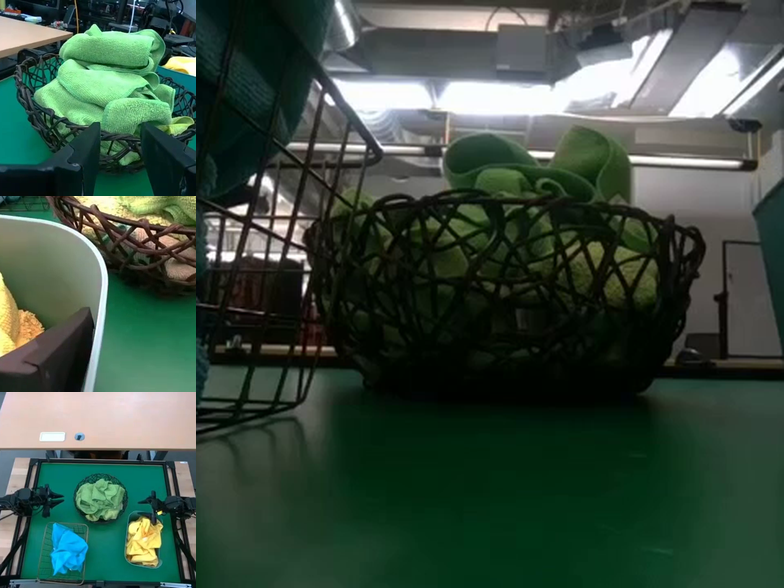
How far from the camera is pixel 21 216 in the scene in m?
0.40

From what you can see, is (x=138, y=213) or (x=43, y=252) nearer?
(x=43, y=252)

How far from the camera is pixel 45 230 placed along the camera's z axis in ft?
0.46

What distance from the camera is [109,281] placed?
277 millimetres

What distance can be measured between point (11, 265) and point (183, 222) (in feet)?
0.44

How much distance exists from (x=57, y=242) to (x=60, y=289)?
3.8cm

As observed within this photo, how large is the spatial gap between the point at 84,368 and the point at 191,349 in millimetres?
147

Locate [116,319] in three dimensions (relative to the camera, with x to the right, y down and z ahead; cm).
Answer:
(1.9, 2.6, 24.1)

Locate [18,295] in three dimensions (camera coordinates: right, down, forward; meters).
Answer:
(-0.057, 0.001, 0.183)

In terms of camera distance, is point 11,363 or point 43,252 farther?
point 43,252

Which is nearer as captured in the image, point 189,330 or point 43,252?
point 43,252

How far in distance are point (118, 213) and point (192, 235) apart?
0.07 m

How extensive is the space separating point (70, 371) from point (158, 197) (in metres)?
0.15

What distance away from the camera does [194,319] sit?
0.23m

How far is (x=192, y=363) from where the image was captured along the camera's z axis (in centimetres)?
19.9

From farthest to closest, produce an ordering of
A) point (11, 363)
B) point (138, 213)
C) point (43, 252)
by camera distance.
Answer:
point (138, 213) > point (43, 252) > point (11, 363)

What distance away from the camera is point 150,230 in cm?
15.4

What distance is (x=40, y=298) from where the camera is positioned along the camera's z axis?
183 millimetres

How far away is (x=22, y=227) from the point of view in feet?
0.46

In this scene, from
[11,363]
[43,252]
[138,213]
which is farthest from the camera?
[138,213]

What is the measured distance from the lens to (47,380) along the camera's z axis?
6.6 centimetres

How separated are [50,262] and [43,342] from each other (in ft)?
0.29

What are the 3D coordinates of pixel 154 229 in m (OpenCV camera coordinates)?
(0.038, -0.043, 0.154)
